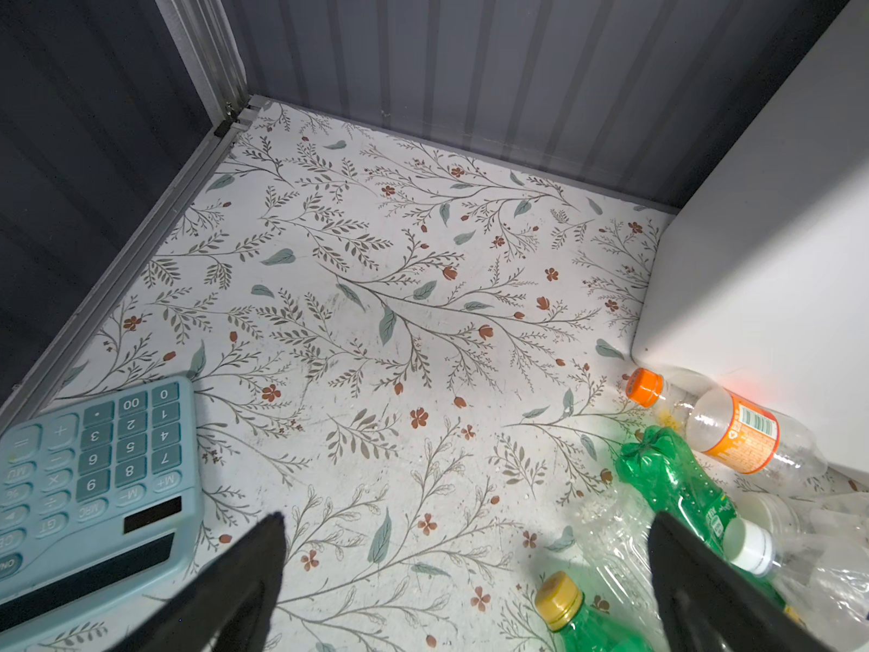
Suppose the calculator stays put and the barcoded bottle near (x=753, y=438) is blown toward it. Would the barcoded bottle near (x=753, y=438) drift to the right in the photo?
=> no
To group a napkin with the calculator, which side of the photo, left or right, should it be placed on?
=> left
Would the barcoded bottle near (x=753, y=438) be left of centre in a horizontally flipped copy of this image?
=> yes
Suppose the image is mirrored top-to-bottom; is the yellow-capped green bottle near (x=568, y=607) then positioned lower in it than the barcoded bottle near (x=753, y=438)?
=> no
